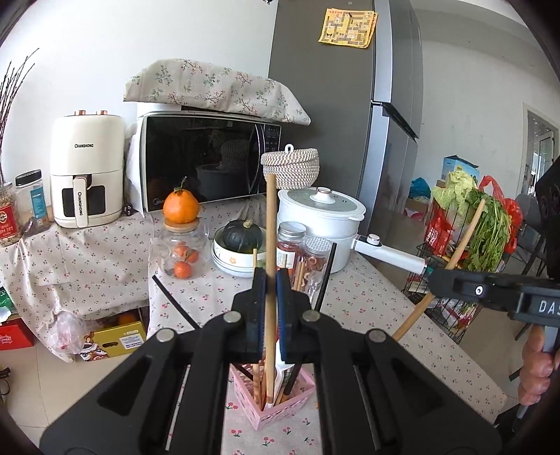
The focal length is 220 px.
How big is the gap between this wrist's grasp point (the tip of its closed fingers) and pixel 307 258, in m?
0.34

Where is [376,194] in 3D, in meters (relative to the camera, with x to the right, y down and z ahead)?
(0.364, -0.089, 0.673)

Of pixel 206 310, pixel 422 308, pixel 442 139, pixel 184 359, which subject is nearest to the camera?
pixel 184 359

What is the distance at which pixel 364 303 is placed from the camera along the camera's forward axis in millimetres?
443

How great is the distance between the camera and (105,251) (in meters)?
0.45

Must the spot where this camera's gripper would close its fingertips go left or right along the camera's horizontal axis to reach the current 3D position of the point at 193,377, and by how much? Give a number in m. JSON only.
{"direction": "left", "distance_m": 0.022}

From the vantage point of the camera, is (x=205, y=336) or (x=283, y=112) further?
(x=283, y=112)

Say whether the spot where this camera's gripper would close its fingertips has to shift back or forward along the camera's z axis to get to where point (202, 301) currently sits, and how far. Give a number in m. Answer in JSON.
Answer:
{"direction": "forward", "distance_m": 0.270}

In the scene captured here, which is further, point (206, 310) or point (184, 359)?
point (206, 310)

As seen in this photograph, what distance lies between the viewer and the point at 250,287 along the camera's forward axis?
469 millimetres

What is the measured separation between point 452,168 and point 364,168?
2.471ft

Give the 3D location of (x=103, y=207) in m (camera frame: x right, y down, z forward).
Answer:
(-0.432, -0.033, 0.433)

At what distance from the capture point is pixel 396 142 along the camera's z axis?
70.1 cm

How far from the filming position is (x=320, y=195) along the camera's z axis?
0.54m

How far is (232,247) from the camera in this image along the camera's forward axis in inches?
19.11

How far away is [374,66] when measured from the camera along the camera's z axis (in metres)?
0.55

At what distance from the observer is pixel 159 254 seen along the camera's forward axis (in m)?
0.43

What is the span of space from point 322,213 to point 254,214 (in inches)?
14.49

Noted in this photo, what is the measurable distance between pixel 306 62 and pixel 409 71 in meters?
0.50

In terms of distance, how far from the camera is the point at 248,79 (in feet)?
1.68

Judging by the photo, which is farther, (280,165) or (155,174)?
(280,165)

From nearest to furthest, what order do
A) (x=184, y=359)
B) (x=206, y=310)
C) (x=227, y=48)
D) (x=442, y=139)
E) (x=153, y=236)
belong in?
(x=184, y=359)
(x=206, y=310)
(x=153, y=236)
(x=227, y=48)
(x=442, y=139)

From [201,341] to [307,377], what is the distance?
0.637 feet

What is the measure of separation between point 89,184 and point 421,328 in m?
0.85

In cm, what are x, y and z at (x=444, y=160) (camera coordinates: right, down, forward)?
(108.0, -37.3, 97.0)

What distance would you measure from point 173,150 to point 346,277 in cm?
55.2

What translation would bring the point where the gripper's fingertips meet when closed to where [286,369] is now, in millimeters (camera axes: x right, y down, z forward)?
(18, 131, 67)
